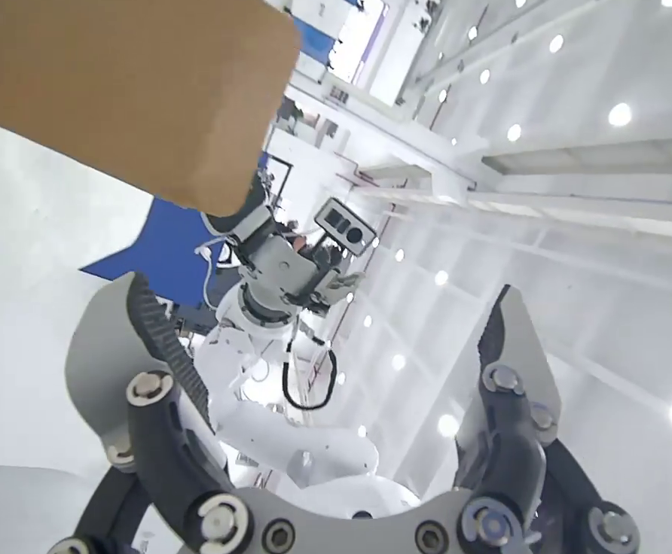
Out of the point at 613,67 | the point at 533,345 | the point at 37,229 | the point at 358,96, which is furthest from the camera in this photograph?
the point at 358,96

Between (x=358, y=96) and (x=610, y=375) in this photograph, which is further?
(x=358, y=96)

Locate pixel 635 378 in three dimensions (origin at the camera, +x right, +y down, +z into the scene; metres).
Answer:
(4.114, 1.386, 4.578)

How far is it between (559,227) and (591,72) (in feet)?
8.327

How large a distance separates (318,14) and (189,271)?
4953mm

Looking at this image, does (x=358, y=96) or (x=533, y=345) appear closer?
(x=533, y=345)

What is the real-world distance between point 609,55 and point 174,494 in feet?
19.345

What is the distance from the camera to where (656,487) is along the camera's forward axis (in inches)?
158.06

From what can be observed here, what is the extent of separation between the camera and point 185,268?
1285 mm

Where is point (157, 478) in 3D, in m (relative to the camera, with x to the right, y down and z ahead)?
(-0.033, 0.037, 0.065)

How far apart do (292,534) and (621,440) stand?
6.297 meters

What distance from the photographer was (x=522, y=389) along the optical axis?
8.3cm

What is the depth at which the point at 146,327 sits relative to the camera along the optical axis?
3.51 inches

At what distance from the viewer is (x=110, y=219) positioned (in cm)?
52.8

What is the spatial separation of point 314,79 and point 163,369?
7.262 meters

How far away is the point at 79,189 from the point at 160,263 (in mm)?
903

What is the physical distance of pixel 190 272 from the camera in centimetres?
129.9

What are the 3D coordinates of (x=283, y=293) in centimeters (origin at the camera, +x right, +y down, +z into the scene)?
(-4.7, 1.6, 33.0)

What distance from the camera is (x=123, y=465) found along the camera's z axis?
0.255 feet

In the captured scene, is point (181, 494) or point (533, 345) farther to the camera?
point (533, 345)

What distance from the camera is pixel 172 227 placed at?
121.9 centimetres

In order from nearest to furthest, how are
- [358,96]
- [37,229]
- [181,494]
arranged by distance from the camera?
[181,494]
[37,229]
[358,96]

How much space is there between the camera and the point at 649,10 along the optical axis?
11.916 feet
